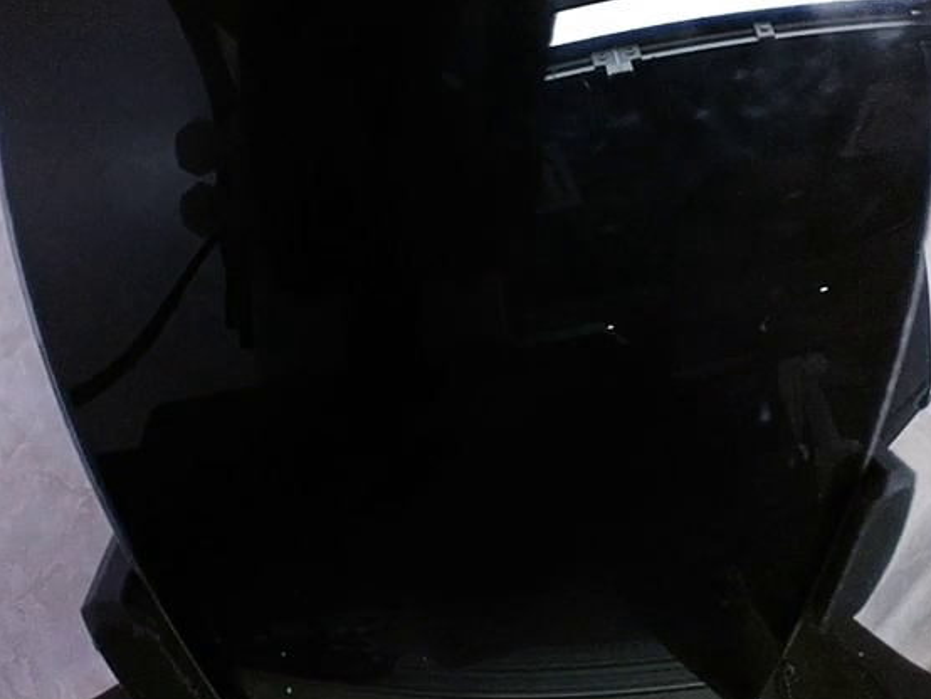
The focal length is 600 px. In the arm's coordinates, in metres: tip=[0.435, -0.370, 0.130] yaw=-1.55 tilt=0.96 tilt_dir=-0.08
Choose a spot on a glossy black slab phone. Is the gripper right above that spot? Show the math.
Glossy black slab phone: pixel (476, 338)
Where the gripper would land: (518, 615)
Gap right in the picture ≈ -0.012 m
Gap up in the picture ≈ 0.020 m
Picture right, in the arm's axes = (cos(yaw), sin(yaw)) = (cos(-1.55), sin(-1.55)) = (0.021, -1.000)
Picture up, in the arm's axes = (-sin(yaw), cos(yaw)) = (1.000, 0.021)
Move = gap right × picture right + gap up × picture up = -0.012 × (0.021, -1.000) + 0.020 × (1.000, 0.021) = (0.020, 0.012) m
New position = tip + move = (0.435, -0.370) + (0.020, 0.012) = (0.455, -0.358) m
Length of the move = √(0.020² + 0.012²) = 0.023 m
Lined up (within 0.02 m)? 0.023 ≥ 0.02, so no
